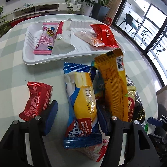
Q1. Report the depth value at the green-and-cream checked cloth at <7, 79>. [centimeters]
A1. 12.1 centimeters

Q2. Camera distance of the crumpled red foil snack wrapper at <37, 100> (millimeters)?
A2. 113 millimeters

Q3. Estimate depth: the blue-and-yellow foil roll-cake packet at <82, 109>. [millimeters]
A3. 97 millimeters

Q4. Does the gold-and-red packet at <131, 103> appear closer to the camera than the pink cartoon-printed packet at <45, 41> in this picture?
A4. yes

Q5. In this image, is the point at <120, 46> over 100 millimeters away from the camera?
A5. yes

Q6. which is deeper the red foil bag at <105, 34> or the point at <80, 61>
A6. the red foil bag at <105, 34>

